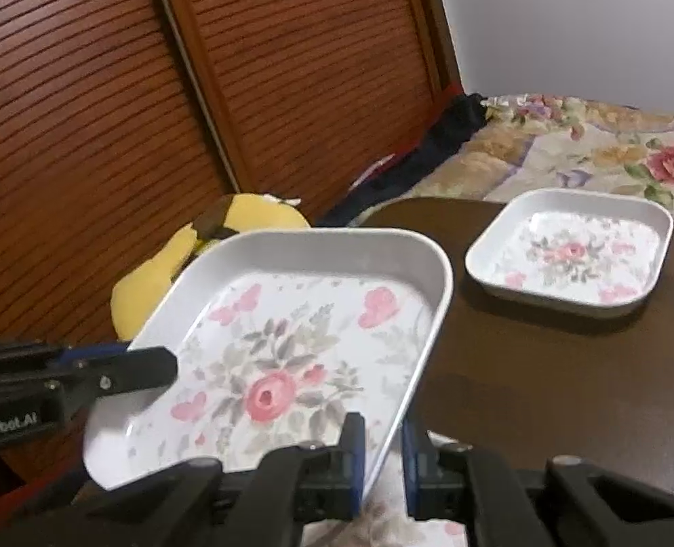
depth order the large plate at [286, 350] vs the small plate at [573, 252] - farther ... small plate
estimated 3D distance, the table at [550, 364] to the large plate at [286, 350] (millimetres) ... 183
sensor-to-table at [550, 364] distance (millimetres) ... 292
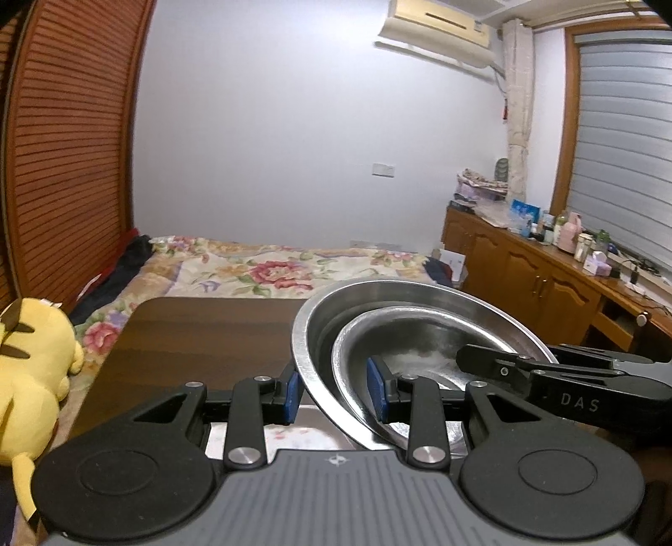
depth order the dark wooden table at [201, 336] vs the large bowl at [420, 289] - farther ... dark wooden table
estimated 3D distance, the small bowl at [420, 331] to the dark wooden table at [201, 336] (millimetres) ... 317
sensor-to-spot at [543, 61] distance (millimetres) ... 1486
